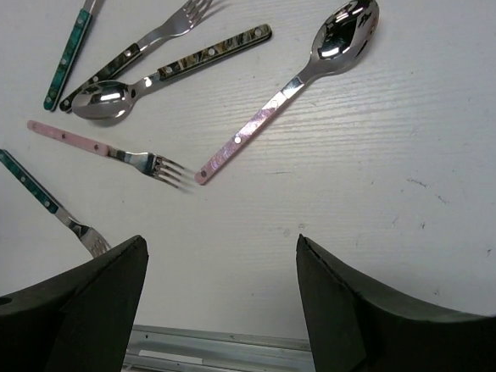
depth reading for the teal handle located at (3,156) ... 39 cm.
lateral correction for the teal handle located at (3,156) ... Left 27 cm.
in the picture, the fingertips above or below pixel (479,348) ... Above.
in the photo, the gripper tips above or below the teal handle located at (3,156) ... Below.
